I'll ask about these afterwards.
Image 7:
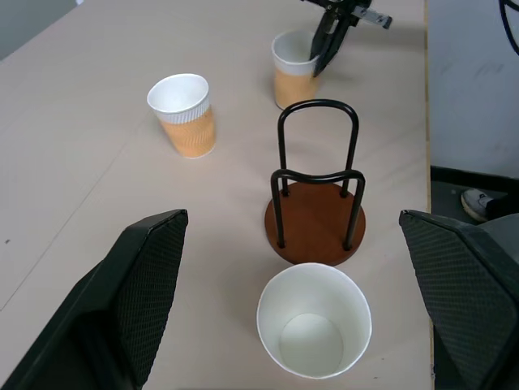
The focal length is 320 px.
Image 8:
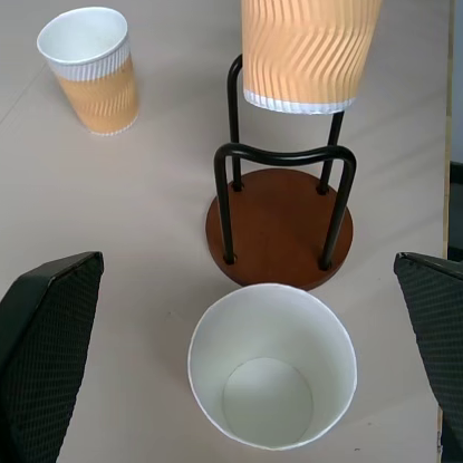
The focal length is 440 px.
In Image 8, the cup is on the left.
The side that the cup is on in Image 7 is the left.
